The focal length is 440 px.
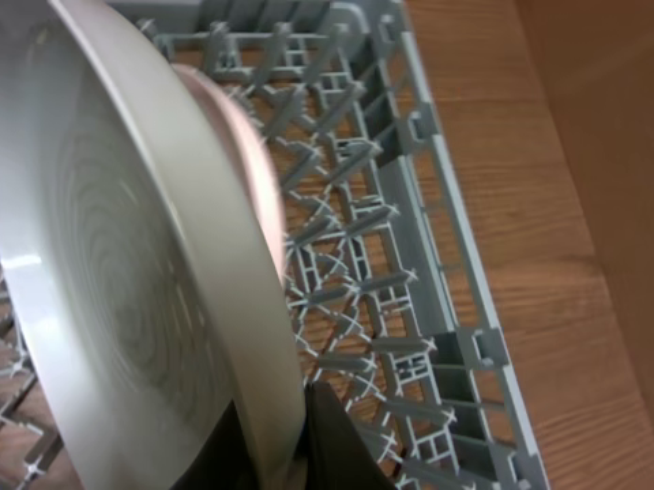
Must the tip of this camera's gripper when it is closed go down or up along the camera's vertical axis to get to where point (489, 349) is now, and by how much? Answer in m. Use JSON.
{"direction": "down", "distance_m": 0.048}

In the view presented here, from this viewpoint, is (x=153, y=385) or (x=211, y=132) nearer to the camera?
(x=211, y=132)

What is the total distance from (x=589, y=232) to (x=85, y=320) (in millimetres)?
589

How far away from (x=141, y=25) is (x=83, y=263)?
25.9 centimetres

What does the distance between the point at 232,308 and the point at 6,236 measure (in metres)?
0.168

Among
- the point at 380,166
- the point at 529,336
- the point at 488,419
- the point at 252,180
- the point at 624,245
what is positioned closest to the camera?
the point at 252,180

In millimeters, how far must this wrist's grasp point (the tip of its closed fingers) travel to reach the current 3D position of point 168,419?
89

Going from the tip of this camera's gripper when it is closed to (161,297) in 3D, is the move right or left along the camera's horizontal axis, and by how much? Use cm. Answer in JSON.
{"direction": "left", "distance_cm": 4.6}

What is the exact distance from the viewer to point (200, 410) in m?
0.141

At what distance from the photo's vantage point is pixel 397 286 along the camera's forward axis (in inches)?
16.69

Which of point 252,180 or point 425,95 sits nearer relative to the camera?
point 252,180

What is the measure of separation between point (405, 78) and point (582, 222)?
1.102 ft

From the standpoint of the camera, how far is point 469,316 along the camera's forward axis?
375mm

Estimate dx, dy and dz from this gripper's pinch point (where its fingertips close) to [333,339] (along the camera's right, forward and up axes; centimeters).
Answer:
(1.4, 29.4, -4.8)

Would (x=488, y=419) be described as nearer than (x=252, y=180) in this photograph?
No

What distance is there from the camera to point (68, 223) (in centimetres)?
17.1

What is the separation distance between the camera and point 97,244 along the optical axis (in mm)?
163

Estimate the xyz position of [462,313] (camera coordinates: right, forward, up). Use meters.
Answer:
(0.111, 0.380, -0.057)

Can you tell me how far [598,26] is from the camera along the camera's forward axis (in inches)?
21.39

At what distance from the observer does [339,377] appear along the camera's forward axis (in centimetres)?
38.6

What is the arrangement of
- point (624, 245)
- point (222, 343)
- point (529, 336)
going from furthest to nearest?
1. point (624, 245)
2. point (529, 336)
3. point (222, 343)

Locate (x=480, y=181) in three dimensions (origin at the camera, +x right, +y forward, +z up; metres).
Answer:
(0.173, 0.525, 0.072)

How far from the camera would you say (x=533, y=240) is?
539mm

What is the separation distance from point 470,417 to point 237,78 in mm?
365

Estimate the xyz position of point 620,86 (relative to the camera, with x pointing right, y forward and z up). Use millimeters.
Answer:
(333, 535, 181)

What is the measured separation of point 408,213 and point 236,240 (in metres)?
0.352

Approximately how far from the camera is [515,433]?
34.8 cm
